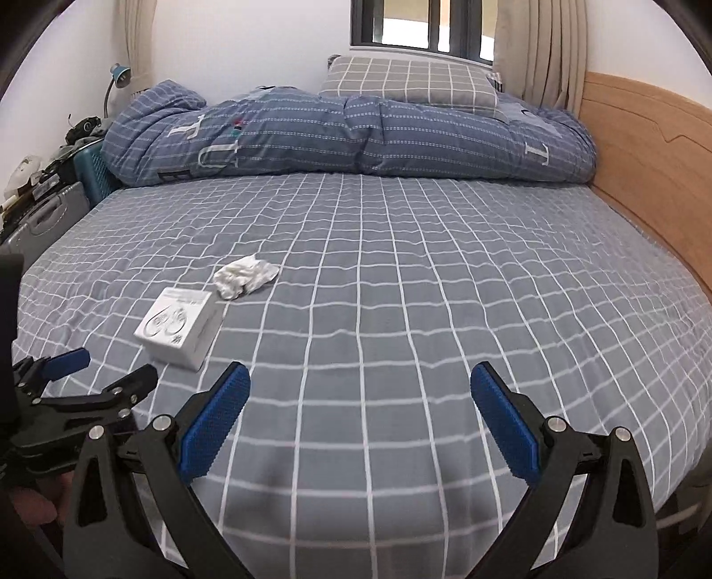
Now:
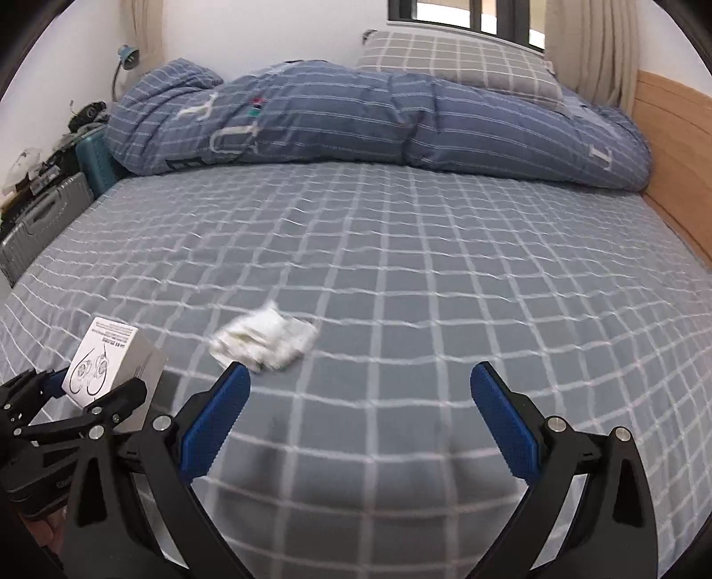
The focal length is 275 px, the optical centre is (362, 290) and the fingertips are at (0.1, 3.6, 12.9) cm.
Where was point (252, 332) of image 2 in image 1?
[239, 267]
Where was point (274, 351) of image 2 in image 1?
[252, 279]
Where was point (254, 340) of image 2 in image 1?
[240, 271]
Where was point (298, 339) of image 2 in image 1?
[268, 272]
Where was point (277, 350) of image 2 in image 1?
[254, 279]
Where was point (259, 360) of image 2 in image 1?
[242, 285]
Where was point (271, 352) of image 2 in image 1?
[250, 279]
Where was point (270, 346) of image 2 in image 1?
[250, 275]
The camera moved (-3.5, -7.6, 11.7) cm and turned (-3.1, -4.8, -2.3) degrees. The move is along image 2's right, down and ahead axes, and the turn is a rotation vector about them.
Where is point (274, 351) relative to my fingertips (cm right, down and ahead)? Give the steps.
Same point in image 1: (252, 279)
Lens distortion: small
Corrected for the turn = (252, 279) rotated by (3.1, 4.8, 2.3) degrees = (278, 261)
Parallax in y = 261 - 351 = -90 px
Pixels from centre = 261 - 290 = -29 px
Depth = (focal length * move down - pixels from centre * move ahead) / parallax = (275 * (-7.6) - (-29) * 11.7) / (-90) = (-2090 - (-339.3)) / (-90) = -1750.7 / (-90) = 19.5 cm
Right of the camera: about -6.6 cm
Down from the camera: about 4.6 cm
From the fingertips = (right, down, depth) - fingertips = (-6.6, 4.6, 19.5) - (0.1, 3.6, 12.9) = (-6.7, 1.0, 6.6) cm
Between the fingers? no
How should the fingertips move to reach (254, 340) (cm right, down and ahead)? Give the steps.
Same point in image 1: (240, 271)
Lens distortion: too large to triangulate
Depth: about 17.9 cm
Right of the camera: about -7.6 cm
Down from the camera: about 3.5 cm
From the fingertips = (right, down, depth) - fingertips = (-7.6, 3.5, 17.9) - (0.1, 3.6, 12.9) = (-7.7, -0.1, 5.0) cm
Between the fingers? no
